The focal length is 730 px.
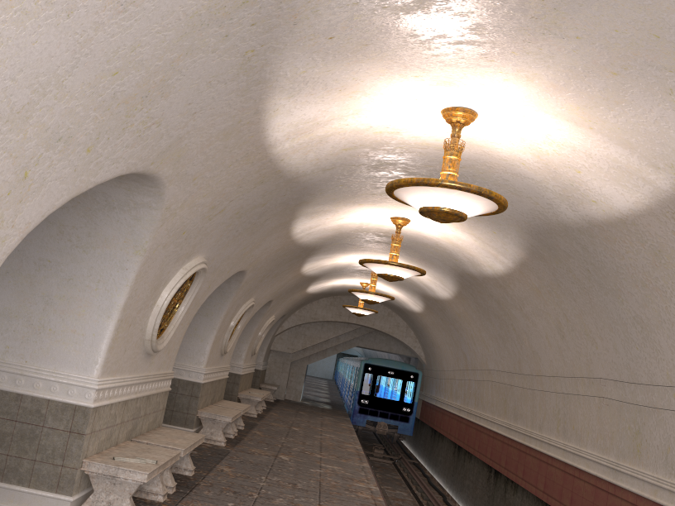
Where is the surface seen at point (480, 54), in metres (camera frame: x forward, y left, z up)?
(5.06, -0.97, 1.36)

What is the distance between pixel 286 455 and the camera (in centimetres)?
1282

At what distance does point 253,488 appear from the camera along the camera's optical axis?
367 inches

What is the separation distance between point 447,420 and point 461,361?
2.59 m

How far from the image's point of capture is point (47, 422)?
6.44 meters

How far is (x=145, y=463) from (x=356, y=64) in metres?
4.20

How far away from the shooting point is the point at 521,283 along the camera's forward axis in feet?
35.3

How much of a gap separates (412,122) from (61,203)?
3365 millimetres

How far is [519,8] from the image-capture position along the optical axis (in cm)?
437

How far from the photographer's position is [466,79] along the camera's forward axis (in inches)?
217

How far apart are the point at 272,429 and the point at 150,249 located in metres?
10.7

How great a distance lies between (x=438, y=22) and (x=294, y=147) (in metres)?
2.37

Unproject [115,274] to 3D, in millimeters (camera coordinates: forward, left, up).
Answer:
(6470, 1983, -188)

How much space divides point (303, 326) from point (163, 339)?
1767 centimetres

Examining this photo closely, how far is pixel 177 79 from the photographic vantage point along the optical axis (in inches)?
166

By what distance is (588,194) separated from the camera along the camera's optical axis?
6.84 m

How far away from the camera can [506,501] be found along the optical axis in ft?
44.3

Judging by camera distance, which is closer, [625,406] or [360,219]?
[625,406]

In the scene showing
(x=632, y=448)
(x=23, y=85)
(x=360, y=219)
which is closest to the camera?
(x=23, y=85)

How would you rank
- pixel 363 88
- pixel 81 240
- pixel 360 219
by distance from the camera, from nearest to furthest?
pixel 363 88
pixel 81 240
pixel 360 219

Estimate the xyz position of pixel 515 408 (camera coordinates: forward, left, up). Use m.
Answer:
(13.52, -3.23, -2.82)

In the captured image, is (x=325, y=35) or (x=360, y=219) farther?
(x=360, y=219)

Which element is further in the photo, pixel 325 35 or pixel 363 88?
pixel 363 88
